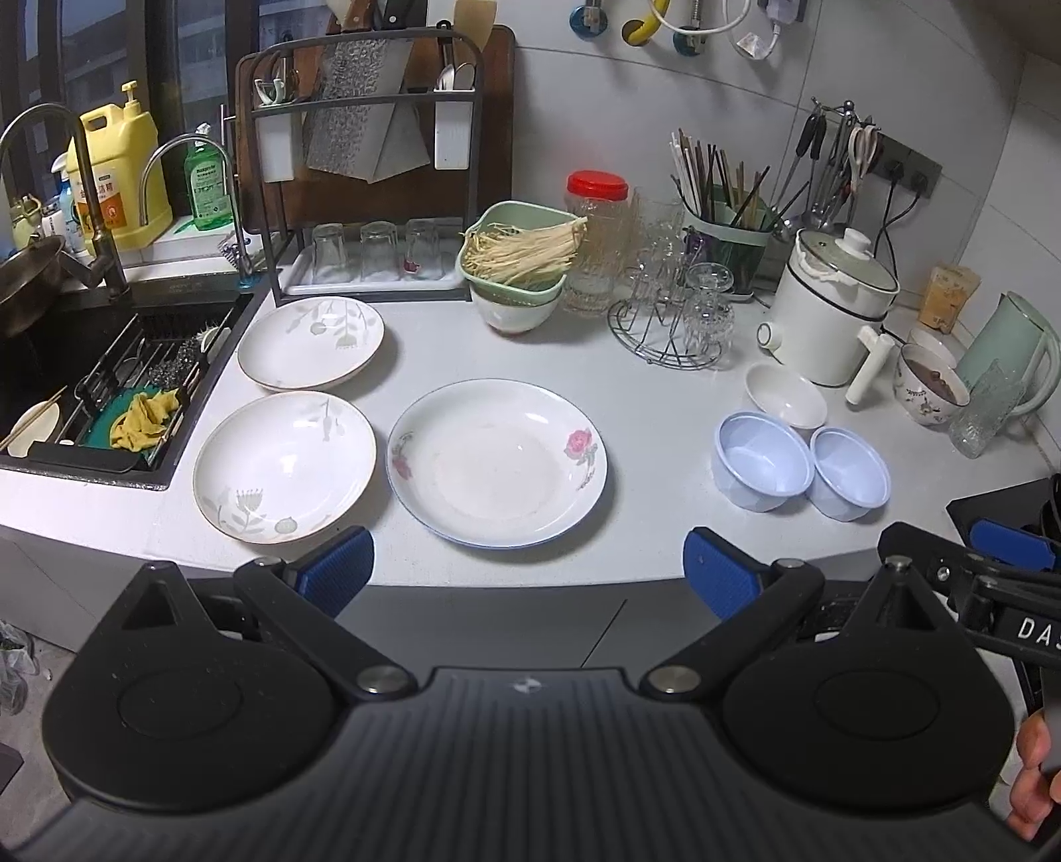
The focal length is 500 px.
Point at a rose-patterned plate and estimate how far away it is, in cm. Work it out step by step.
Position in the image: (498, 460)
Edges: (386, 456), (608, 472)
Size in pixels = √((608 - 386)² + (472 - 456)²) = 223 px
Actual size ≈ 20.2 cm
Distance = focal length · actual size / size in pixels = 500 · 20.2 / 223 = 45.3 cm
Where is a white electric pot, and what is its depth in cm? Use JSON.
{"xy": [828, 311], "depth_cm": 57.4}
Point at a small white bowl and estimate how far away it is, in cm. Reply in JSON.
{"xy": [785, 396], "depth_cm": 59.2}
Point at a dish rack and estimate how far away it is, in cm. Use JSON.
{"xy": [372, 198], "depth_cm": 64.8}
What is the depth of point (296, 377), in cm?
54.3
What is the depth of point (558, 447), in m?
0.50
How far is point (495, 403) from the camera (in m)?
0.52
